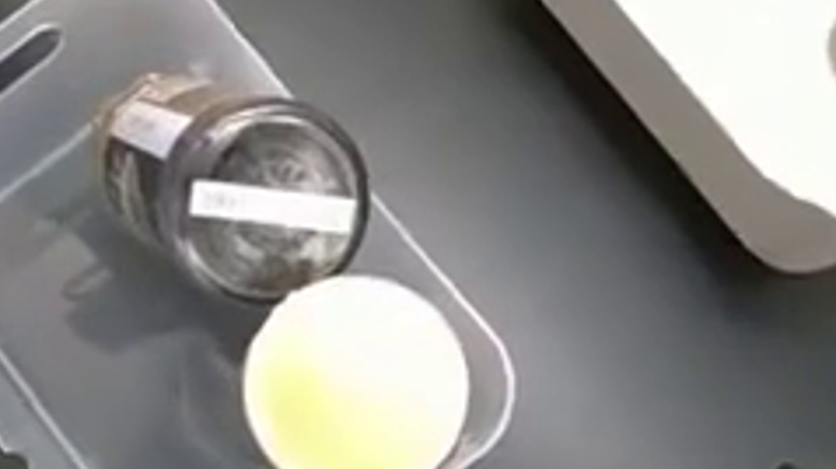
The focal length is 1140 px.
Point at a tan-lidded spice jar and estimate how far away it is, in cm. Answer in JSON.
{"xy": [355, 386], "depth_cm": 29.0}
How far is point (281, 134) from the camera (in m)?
0.290
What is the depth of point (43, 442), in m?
0.410
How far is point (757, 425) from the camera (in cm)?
40.0
